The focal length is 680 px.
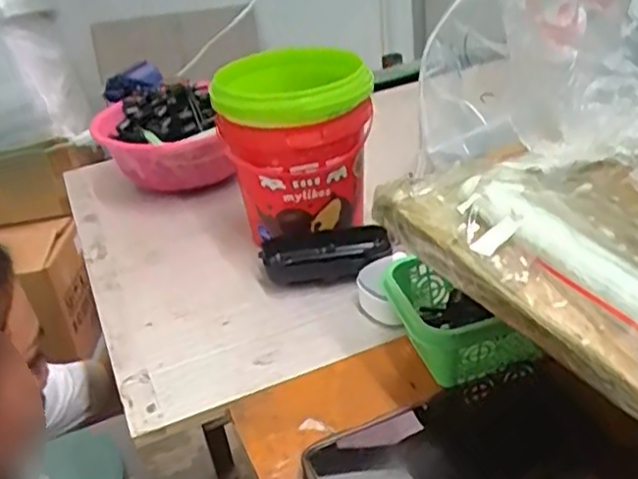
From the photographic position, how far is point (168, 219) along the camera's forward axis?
694mm

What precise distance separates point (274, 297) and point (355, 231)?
98mm

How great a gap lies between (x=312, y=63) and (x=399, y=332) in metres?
0.276

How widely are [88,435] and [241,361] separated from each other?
92.2cm

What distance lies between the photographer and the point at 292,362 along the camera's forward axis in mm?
484

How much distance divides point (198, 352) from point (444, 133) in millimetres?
251

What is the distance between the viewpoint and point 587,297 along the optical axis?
0.279m

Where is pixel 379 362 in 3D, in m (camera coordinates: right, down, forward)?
(0.042, 0.086, 0.474)

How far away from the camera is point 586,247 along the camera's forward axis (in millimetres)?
300

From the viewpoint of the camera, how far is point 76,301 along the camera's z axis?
4.845 feet

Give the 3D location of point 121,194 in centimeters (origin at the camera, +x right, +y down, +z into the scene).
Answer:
(-22.3, -5.0, 76.3)

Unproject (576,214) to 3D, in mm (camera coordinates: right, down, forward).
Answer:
(124, -12, 326)

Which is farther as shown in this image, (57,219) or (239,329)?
(57,219)

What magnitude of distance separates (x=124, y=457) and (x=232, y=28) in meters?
0.875

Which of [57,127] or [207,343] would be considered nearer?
[207,343]

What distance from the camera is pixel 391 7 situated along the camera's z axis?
5.745ft

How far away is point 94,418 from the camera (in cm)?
81.6

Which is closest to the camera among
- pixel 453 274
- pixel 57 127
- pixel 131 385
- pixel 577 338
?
pixel 577 338

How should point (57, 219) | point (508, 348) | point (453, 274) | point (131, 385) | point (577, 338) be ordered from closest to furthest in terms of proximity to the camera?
1. point (577, 338)
2. point (453, 274)
3. point (508, 348)
4. point (131, 385)
5. point (57, 219)

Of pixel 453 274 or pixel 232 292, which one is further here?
pixel 232 292

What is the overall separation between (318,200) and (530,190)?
24.6cm

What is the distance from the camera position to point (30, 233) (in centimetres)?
155.1

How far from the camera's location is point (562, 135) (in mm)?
369
